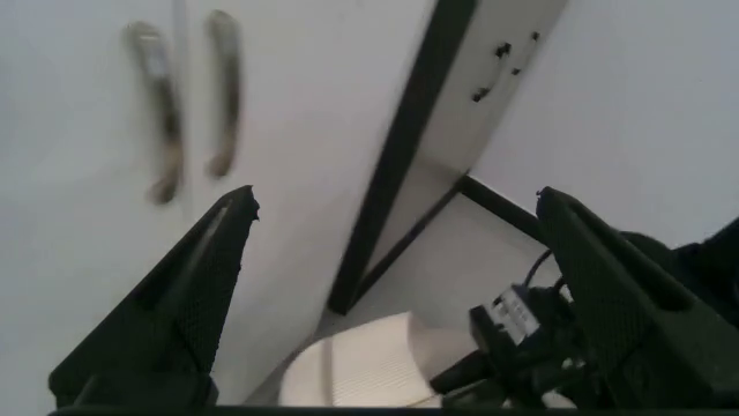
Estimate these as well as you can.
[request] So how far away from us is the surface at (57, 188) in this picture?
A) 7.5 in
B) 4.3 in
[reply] A
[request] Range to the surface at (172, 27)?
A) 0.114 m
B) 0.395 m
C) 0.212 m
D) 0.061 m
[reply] C
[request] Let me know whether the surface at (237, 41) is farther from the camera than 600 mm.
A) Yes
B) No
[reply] B
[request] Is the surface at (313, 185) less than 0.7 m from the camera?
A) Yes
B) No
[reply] A
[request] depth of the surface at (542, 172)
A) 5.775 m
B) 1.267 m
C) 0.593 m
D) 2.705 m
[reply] B
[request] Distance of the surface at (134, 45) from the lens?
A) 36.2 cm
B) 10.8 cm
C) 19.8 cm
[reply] C
